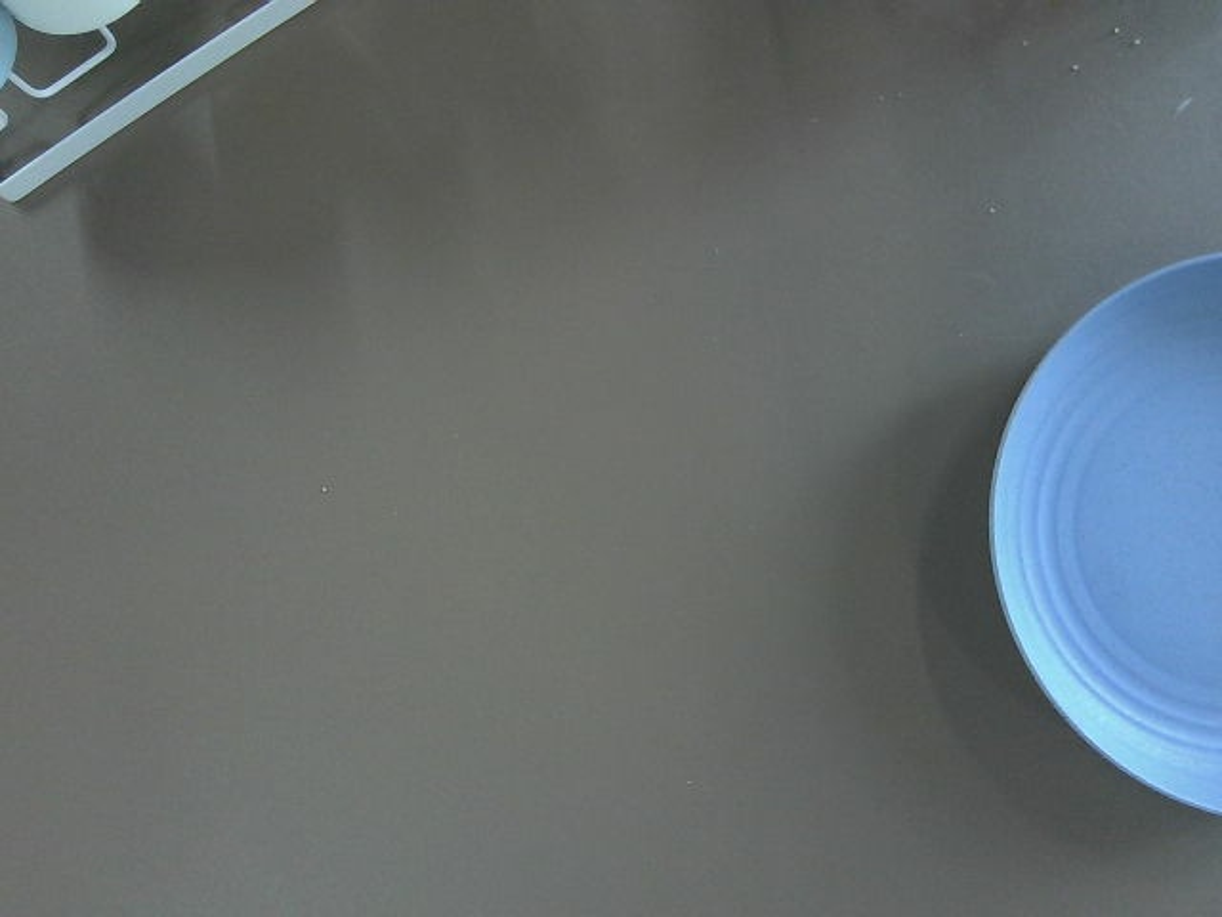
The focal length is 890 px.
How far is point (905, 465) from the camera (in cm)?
38.3
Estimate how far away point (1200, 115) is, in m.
0.389
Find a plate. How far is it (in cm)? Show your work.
Position in the image: (1110, 459)
Edge pixels: (1106, 300), (1106, 755)
Span in the image = 755 - 300 = 455 px
Real span ≈ 17.9 cm
Distance = focal length × real span / span in the image = 890 × 17.9 / 455 = 35.0 cm
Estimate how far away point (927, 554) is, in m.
0.380
